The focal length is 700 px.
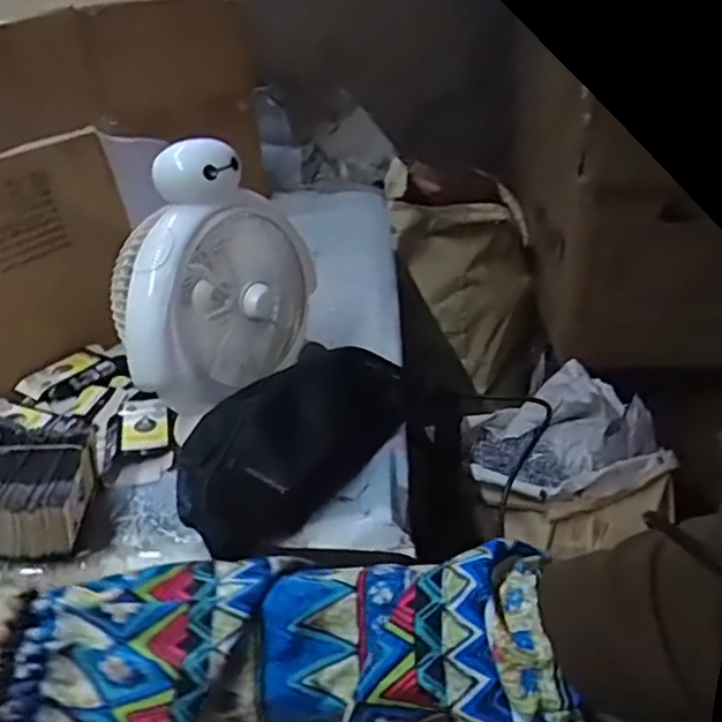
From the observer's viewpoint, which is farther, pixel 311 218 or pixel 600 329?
pixel 311 218

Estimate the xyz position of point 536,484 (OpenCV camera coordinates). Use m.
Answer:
(0.225, 0.159, 0.902)

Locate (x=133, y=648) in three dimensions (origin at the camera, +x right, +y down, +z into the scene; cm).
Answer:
(-10.5, 13.3, 32.5)

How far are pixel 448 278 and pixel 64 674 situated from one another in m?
1.038

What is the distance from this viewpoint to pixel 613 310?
1.030 meters

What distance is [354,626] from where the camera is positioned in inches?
13.10

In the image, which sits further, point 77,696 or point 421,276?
point 421,276

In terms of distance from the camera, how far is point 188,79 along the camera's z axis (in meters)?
1.170

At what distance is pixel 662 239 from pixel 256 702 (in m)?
0.817

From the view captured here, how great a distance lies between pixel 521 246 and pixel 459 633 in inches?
39.32

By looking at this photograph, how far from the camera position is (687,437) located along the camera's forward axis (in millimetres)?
1155

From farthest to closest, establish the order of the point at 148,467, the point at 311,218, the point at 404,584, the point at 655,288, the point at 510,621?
the point at 311,218, the point at 655,288, the point at 148,467, the point at 404,584, the point at 510,621

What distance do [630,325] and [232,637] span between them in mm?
861

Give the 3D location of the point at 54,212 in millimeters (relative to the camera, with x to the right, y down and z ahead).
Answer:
(-348, -169, 801)

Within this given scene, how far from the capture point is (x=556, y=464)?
975mm

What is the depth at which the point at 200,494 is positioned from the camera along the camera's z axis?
0.568 meters

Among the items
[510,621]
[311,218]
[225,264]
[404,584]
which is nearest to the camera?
[510,621]

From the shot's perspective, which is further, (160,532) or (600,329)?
(600,329)

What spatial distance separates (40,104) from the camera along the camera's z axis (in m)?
1.111

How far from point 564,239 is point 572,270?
0.243 ft

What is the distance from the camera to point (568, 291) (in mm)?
1182

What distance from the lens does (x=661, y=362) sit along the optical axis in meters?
1.075

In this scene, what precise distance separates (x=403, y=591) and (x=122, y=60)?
3.504ft
